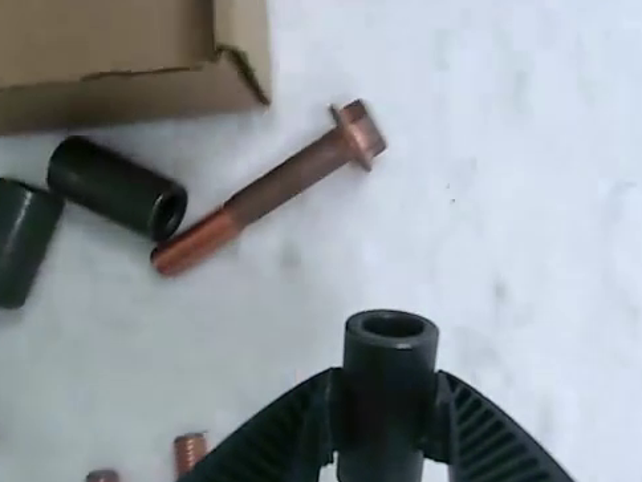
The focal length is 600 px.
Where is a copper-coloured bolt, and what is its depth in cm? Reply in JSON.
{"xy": [272, 187], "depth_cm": 16.8}
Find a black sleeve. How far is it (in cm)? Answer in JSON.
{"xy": [386, 397], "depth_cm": 12.1}
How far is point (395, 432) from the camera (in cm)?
12.5
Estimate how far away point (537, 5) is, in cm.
17.0
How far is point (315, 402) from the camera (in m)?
0.118
